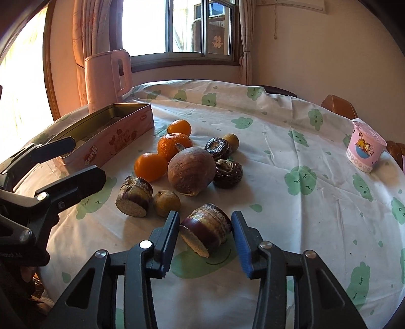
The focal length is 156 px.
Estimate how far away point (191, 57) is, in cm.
135.4
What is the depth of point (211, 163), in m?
0.143
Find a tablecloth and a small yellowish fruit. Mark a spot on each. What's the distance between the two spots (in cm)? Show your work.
Tablecloth: at (291, 227), depth ≈ 12.8 cm
Small yellowish fruit: at (167, 203), depth ≈ 13.1 cm
Difference across the image ≈ 12.0 cm
Depth difference = 13.1 - 12.8 = 0.3 cm
Total distance = √(difference across the image² + depth difference²) = √(12.0² + 0.3²) = 12.0 cm
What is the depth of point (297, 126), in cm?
31.2
